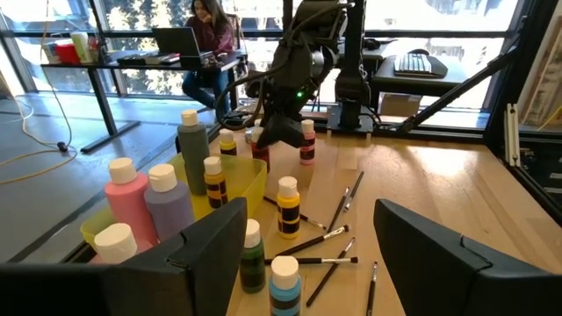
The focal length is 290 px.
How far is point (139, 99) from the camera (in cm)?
386.3
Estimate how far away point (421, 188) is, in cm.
56.6
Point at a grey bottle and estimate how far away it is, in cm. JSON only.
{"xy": [191, 131], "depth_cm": 49.0}
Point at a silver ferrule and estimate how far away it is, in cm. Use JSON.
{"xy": [335, 233], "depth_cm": 45.4}
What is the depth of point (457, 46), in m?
3.016
